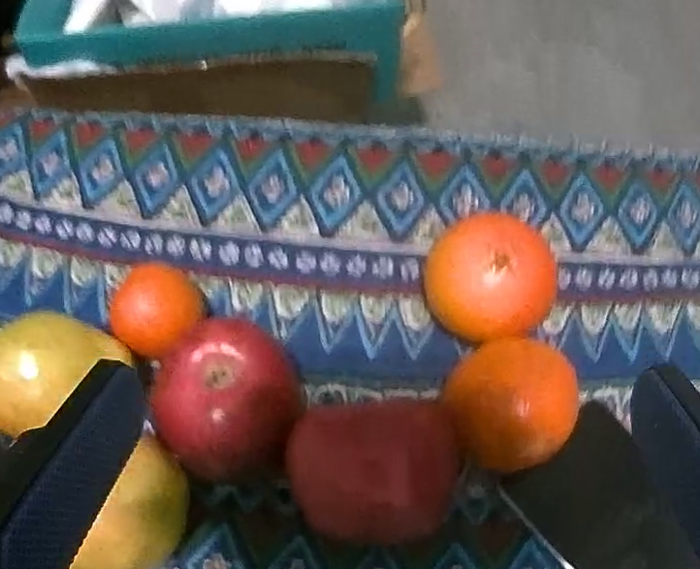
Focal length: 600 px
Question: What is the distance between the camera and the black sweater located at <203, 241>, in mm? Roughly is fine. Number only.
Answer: Not found.

